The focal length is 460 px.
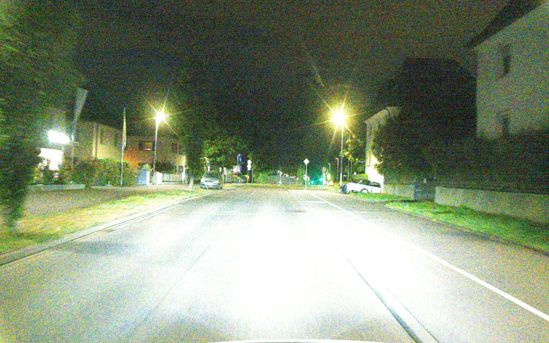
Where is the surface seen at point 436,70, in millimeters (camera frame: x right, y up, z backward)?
(14755, 8741, -43233)

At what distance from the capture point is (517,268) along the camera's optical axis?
25.7ft

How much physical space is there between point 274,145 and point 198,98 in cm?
4873

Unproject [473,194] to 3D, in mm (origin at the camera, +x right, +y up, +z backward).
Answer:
(7687, -979, -18283)

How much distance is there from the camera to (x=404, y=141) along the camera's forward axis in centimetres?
2734

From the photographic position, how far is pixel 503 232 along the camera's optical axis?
11313mm

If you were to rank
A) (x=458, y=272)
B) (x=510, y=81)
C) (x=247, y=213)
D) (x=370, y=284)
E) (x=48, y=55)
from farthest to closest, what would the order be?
1. (x=510, y=81)
2. (x=247, y=213)
3. (x=48, y=55)
4. (x=458, y=272)
5. (x=370, y=284)

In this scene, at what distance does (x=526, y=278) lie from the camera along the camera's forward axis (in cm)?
698

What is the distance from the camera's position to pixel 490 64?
2127 cm

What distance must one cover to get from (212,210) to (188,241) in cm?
780

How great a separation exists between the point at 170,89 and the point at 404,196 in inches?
628

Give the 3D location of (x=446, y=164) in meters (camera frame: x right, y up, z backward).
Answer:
(7.42, 0.18, -20.44)

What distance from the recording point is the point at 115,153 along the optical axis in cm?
5012

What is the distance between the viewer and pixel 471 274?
7167mm

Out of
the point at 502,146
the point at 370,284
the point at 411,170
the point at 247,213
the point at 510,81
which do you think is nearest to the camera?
the point at 370,284

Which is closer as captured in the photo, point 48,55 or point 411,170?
point 48,55

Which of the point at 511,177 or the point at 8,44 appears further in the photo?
the point at 511,177

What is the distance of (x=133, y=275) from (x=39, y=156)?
399 cm

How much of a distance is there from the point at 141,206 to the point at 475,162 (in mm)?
12372

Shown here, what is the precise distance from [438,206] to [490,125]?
13.9 ft

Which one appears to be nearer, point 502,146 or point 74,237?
point 74,237

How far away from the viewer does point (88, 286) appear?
6.10 meters

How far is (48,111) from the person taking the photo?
933 cm
